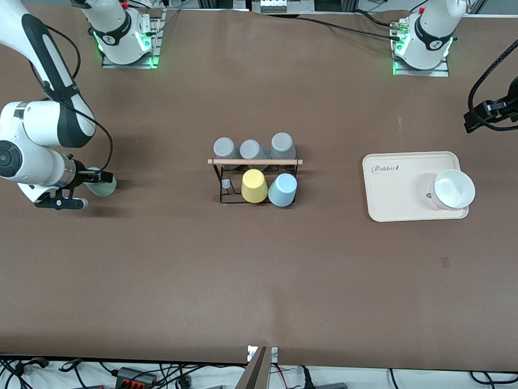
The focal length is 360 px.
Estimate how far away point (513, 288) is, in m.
1.025
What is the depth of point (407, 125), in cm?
118.4
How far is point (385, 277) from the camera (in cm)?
103.2
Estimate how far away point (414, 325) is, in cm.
98.9
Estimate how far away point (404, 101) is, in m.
1.215
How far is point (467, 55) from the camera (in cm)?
128.2
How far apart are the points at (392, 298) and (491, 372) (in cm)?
30.7
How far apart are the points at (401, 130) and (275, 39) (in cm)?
55.3
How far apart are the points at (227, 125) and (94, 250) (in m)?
0.561
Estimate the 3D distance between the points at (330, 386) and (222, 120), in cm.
85.3
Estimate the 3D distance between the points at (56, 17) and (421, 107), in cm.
136.3
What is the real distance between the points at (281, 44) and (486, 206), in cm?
86.7
